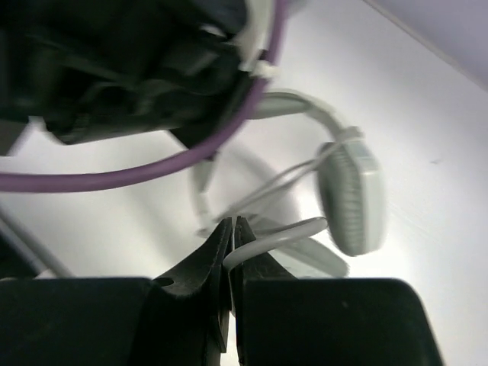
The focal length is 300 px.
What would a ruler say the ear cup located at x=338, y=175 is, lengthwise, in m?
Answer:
0.102 m
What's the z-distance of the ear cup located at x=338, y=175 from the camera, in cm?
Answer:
28.7 cm
